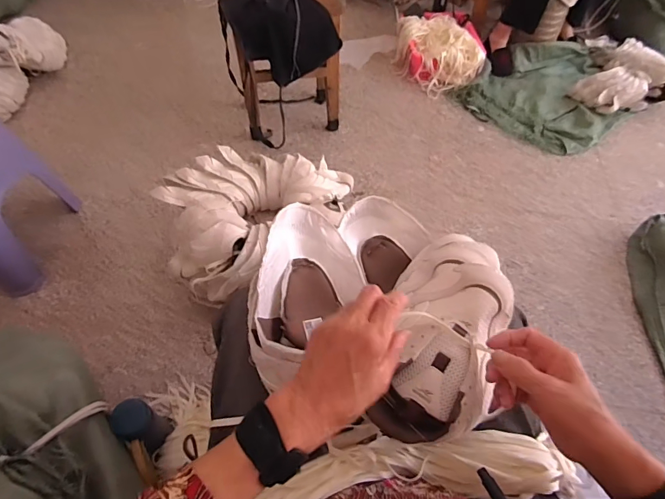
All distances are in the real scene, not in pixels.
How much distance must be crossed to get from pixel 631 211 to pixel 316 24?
1126mm

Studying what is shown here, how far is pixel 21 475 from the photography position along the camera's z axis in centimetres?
55.7

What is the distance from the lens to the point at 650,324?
1.05m

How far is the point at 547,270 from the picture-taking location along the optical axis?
1.16 m

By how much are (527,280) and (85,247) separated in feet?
4.04

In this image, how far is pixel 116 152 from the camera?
4.611 feet

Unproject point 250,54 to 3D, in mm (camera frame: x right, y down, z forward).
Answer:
(-235, -555, 1214)

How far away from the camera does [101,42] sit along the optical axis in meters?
1.78

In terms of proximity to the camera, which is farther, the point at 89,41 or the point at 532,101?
the point at 89,41

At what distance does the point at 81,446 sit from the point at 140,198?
0.83 metres

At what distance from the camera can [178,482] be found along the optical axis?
0.989 ft

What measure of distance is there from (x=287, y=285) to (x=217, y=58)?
60.92 inches

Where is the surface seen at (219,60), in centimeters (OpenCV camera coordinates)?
(-46.0, -77.0, 173.8)

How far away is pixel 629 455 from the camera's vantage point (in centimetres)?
32.1

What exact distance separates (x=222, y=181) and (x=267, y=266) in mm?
587

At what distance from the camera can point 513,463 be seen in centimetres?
45.4

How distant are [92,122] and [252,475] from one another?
60.47 inches

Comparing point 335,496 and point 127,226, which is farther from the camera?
point 127,226

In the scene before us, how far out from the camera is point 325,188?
105.6 centimetres

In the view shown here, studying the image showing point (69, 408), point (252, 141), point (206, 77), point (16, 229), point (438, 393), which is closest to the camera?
point (438, 393)

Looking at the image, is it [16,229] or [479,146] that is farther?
[479,146]

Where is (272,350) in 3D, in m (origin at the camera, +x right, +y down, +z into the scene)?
(-0.065, 0.111, 0.449)

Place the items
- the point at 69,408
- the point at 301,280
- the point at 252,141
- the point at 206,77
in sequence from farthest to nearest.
the point at 206,77 → the point at 252,141 → the point at 69,408 → the point at 301,280
